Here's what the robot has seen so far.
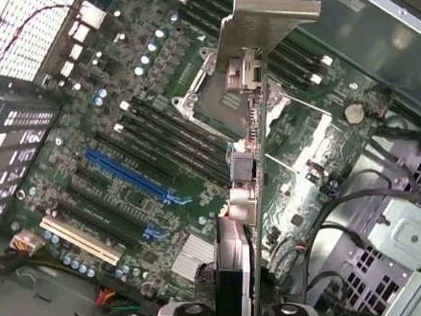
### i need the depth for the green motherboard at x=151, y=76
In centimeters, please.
37.3 cm

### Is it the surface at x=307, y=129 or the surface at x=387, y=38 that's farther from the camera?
the surface at x=307, y=129

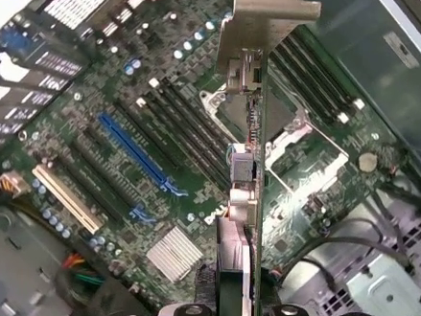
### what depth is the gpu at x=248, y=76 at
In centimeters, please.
13.5 cm

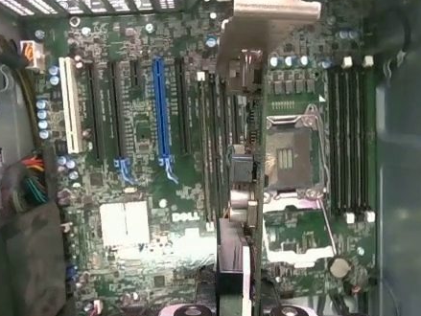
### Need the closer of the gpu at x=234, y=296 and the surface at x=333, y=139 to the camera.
the gpu at x=234, y=296

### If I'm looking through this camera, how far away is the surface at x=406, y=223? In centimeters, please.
32.0 cm

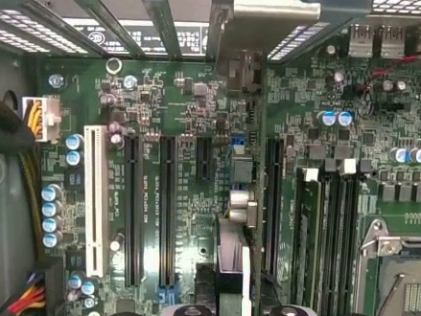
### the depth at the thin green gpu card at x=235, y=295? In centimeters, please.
12.7 cm

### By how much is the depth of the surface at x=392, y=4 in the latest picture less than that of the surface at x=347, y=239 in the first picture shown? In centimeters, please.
24.1 cm

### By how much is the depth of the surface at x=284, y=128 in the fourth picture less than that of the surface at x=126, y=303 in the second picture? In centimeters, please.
12.5 cm

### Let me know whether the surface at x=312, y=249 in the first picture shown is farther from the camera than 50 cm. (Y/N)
N

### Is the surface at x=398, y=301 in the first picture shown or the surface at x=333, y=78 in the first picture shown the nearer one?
the surface at x=398, y=301 in the first picture shown

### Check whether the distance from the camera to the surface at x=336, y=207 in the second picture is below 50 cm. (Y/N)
Y

